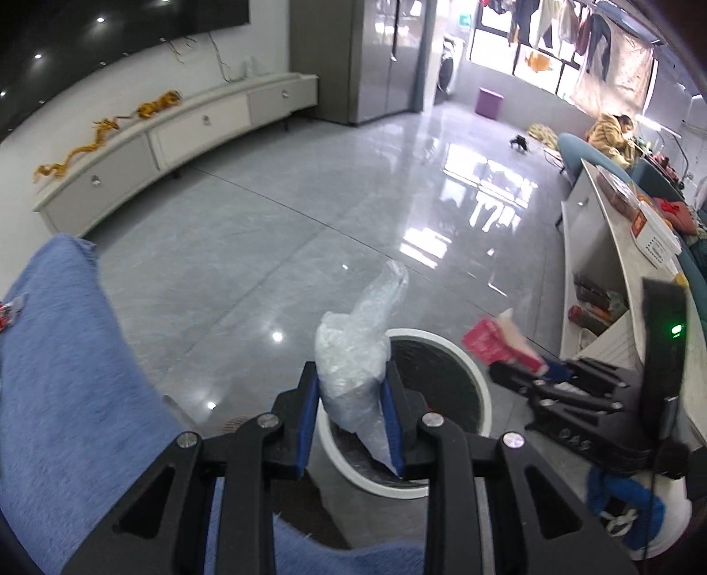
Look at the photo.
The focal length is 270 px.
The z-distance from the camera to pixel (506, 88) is 2223 millimetres.
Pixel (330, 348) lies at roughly 106 millimetres from the camera.
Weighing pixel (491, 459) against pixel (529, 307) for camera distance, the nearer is pixel (491, 459).
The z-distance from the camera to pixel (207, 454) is 64 millimetres.
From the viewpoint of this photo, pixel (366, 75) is 1309 millimetres away.
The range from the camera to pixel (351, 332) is 112 millimetres.
